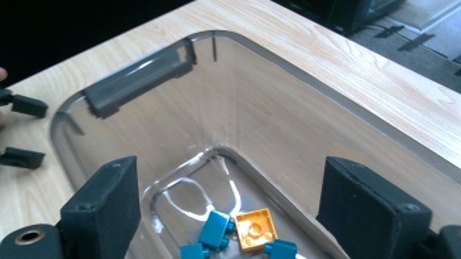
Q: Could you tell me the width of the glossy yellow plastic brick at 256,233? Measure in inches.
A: 1.3 inches
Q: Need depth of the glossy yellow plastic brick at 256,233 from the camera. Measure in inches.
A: 9.9 inches
